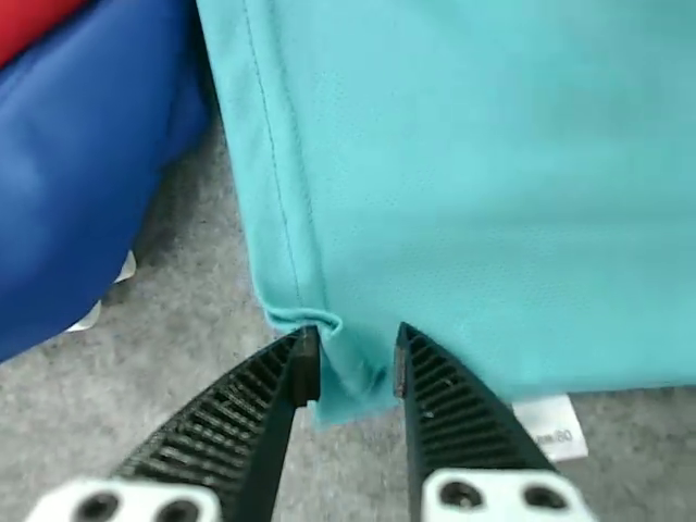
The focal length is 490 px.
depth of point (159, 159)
~125 mm
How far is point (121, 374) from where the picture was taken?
~151 mm
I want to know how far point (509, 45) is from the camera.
~125 mm
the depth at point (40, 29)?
~110 mm
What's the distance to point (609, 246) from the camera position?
~122 mm
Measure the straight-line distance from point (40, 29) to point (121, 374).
~96 mm
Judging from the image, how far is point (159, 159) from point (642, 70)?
~121 mm
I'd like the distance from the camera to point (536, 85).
~123 mm
